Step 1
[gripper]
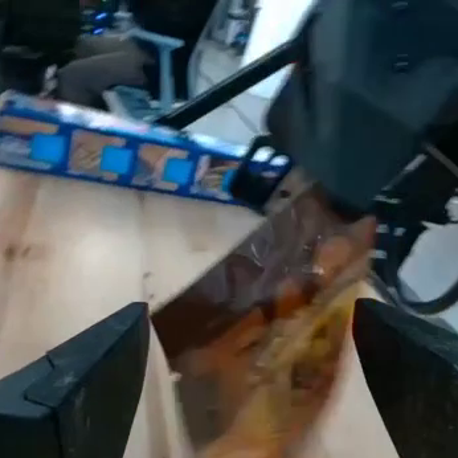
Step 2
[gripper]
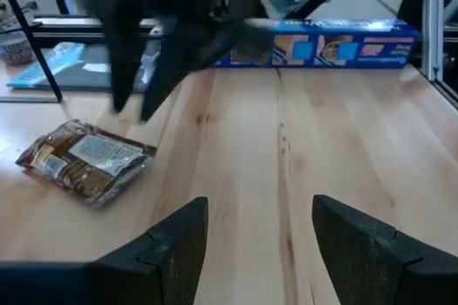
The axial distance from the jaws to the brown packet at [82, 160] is 0.15 metres.
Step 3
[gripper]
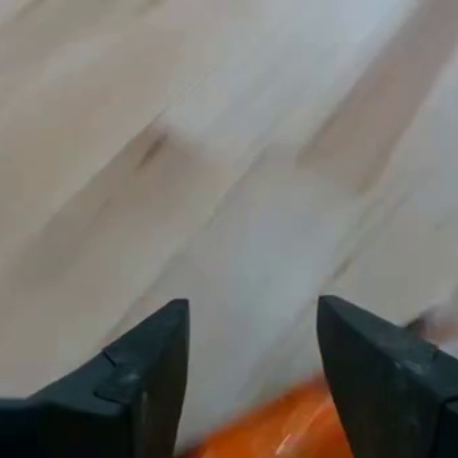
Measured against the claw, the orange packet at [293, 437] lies right.
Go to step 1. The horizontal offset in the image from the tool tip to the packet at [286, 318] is 0.01 metres to the right.
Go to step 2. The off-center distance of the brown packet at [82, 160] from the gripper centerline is 0.15 metres to the left.
